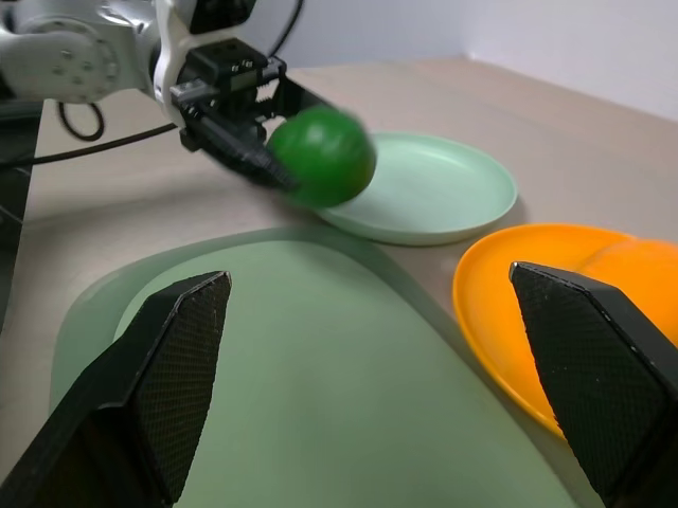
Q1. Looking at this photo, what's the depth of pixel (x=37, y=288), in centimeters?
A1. 26.8 centimeters

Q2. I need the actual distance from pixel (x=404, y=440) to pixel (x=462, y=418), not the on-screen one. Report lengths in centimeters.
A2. 3.2 centimeters

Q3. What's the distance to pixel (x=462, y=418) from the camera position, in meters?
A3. 0.200 meters

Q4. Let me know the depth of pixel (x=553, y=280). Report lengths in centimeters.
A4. 8.5 centimeters

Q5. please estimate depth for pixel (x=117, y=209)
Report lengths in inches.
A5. 13.6 inches

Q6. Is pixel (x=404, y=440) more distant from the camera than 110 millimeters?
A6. Yes

